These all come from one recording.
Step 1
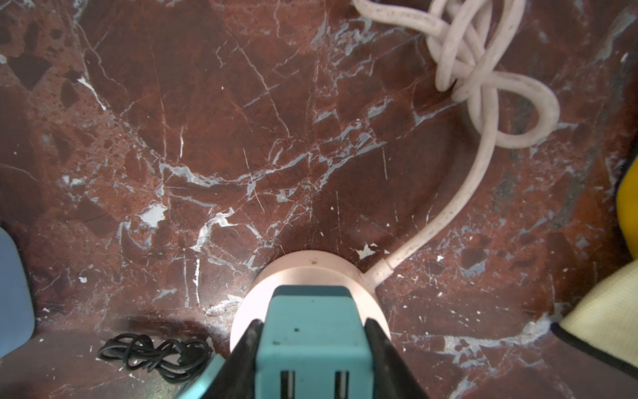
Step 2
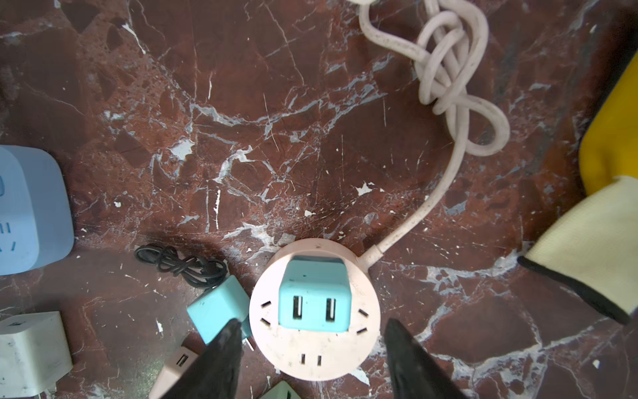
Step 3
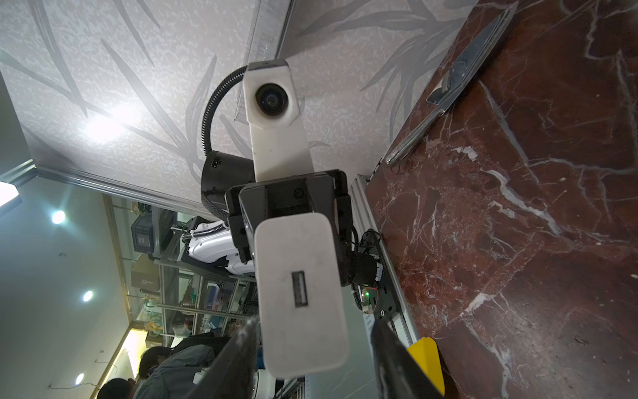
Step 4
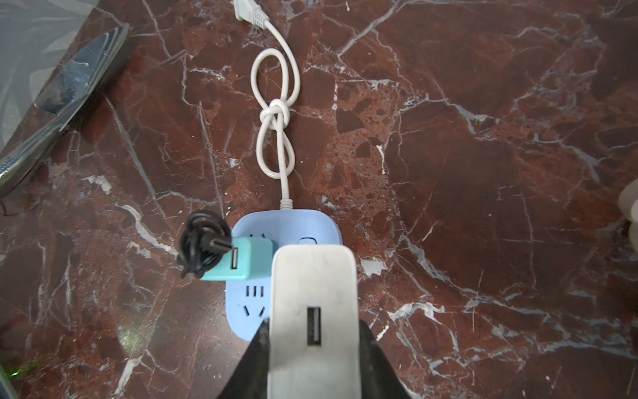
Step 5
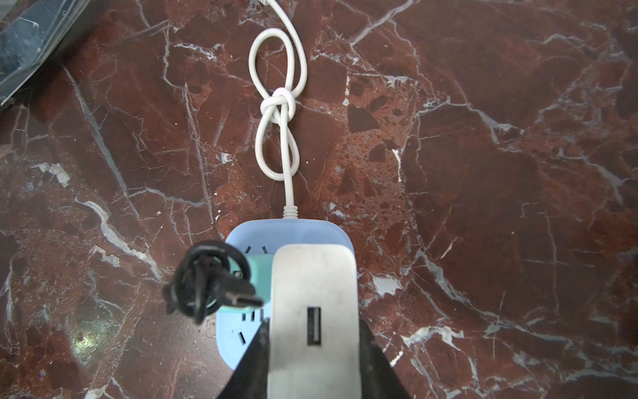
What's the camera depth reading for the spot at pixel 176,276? 8.3 cm
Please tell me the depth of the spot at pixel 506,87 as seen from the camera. 18.6 cm
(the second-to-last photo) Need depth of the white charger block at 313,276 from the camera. 8.4 cm
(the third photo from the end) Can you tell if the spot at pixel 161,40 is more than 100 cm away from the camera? No
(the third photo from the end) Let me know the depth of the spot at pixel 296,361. 7.9 cm
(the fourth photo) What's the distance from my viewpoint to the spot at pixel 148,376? 22.4 cm
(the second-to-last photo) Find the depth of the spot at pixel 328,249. 8.6 cm
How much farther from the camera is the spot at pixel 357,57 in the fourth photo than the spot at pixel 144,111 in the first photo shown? 7.3 cm
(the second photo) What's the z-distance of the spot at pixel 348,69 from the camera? 17.7 cm
